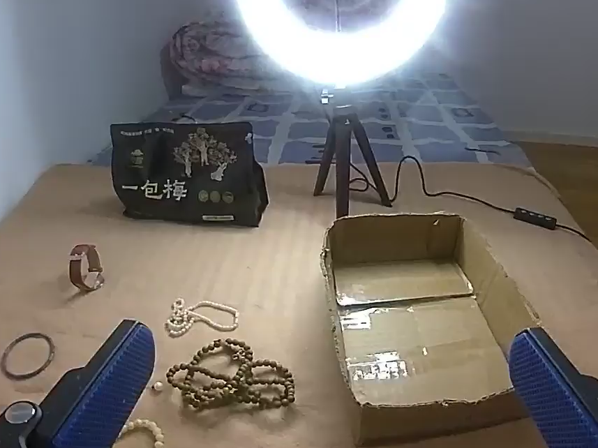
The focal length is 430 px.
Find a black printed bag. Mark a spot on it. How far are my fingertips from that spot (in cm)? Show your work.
Where the fingertips would meet: pixel (331, 316), depth ≈ 12.9 cm
Black printed bag: pixel (171, 172), depth ≈ 60.1 cm
Ahead = object depth - fingertip depth = 60.1 - 12.9 = 47.2 cm
Right of the fingertips ≈ -23.1 cm
Down from the fingertips ≈ -7.6 cm
Distance = √(ahead² + right² + down²) = √(47.2² + (-23.1)² + (-7.6)²) = 53.1 cm
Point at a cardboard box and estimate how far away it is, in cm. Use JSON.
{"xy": [427, 313], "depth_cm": 43.7}
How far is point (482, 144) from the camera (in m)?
0.949
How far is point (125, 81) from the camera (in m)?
1.067
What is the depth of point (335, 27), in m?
0.525
